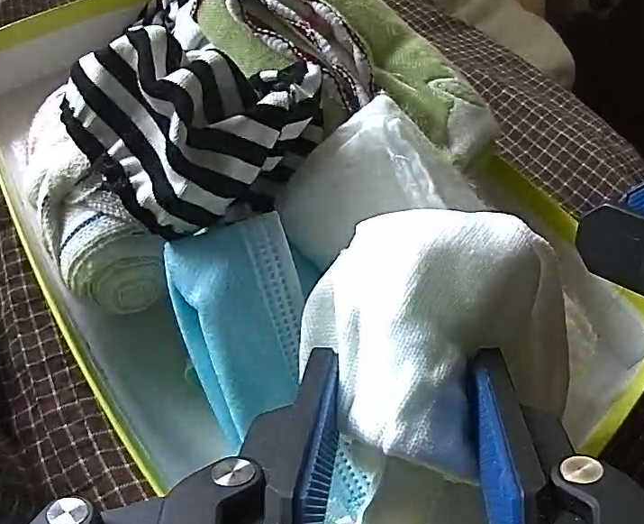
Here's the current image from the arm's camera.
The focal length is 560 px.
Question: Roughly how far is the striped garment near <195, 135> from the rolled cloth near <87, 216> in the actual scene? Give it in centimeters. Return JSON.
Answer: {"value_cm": 4.2}

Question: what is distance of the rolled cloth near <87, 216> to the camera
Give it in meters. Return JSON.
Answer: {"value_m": 0.146}

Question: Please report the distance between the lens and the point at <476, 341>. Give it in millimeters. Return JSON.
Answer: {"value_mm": 112}

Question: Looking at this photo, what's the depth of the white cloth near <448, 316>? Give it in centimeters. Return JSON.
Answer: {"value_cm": 11.0}

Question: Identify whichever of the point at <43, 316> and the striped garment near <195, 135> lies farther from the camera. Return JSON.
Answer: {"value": "point at <43, 316>"}

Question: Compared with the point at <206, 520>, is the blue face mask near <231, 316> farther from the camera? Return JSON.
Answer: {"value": true}

